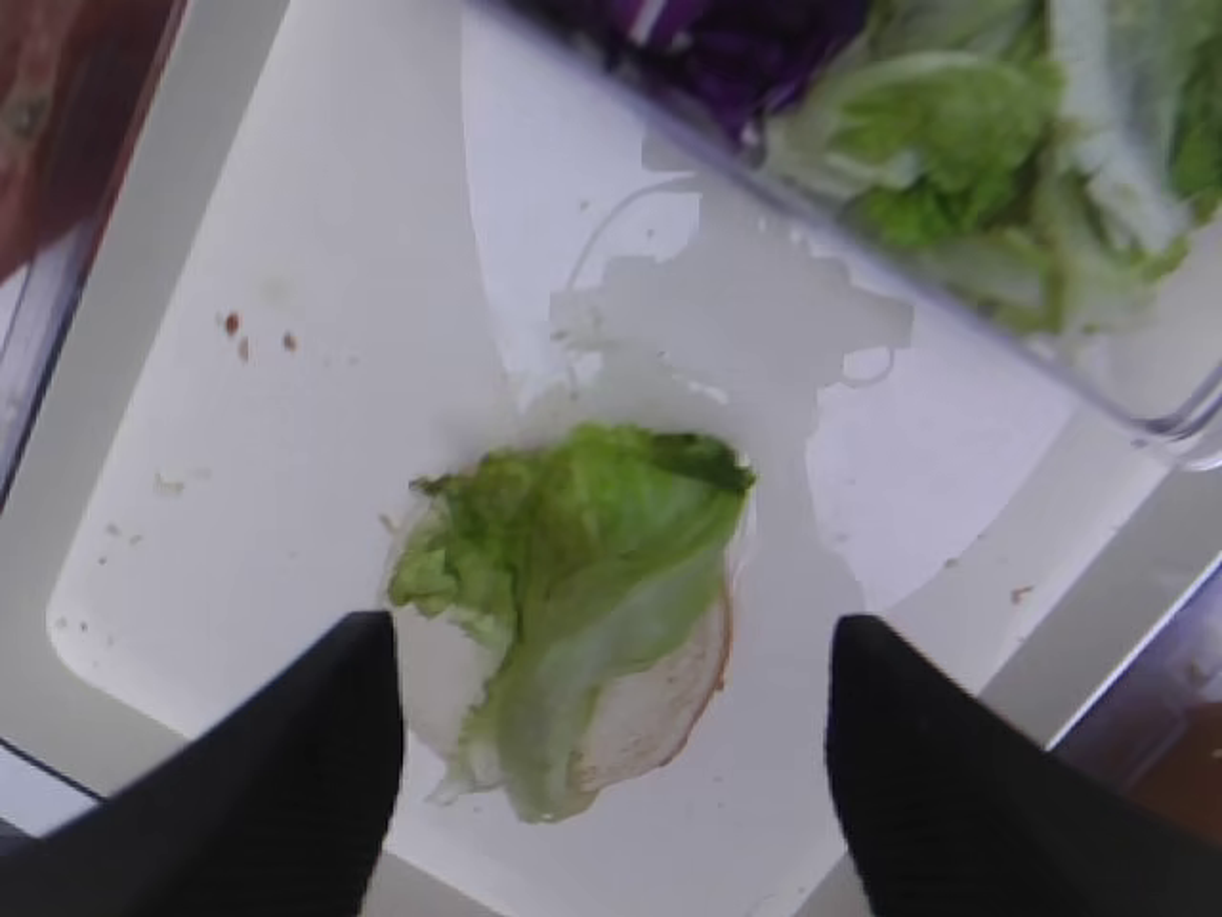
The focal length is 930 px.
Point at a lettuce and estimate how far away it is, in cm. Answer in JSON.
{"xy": [575, 553], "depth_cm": 22.1}
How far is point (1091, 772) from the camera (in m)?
0.226
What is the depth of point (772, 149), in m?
0.194
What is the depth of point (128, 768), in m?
0.270
